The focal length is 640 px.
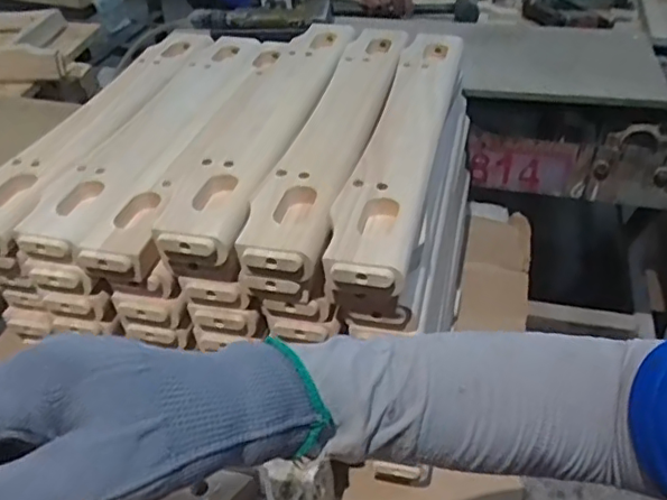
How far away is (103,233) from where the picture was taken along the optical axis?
58.9 centimetres

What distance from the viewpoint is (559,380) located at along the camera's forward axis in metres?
0.30

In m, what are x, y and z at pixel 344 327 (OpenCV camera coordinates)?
(0.010, 0.070, 0.570)

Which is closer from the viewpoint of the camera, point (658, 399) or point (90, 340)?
point (90, 340)

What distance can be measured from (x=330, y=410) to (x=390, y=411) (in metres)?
0.03

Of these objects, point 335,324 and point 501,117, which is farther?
point 501,117

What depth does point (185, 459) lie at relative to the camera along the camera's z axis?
0.716 ft

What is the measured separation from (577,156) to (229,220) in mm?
734

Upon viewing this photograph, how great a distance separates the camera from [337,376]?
25.3 cm

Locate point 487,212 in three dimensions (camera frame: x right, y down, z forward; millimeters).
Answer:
(277, -68, 1141)

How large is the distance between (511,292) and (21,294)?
681 mm

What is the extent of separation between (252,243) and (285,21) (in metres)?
0.78

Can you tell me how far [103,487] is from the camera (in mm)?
207

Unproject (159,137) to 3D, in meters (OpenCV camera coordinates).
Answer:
(-0.195, -0.126, 0.727)

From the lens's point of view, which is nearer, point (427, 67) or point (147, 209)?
point (147, 209)

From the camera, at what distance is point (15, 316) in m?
0.69

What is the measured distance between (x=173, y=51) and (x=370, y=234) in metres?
0.58

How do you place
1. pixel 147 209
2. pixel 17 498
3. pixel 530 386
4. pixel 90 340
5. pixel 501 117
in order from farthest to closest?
pixel 501 117
pixel 147 209
pixel 530 386
pixel 90 340
pixel 17 498

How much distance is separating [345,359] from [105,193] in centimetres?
46.4

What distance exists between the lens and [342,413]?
25.5 centimetres

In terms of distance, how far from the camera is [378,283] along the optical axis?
0.48 meters

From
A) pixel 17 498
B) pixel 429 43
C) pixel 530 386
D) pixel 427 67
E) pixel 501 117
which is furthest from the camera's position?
pixel 501 117

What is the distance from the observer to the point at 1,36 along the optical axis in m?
1.74
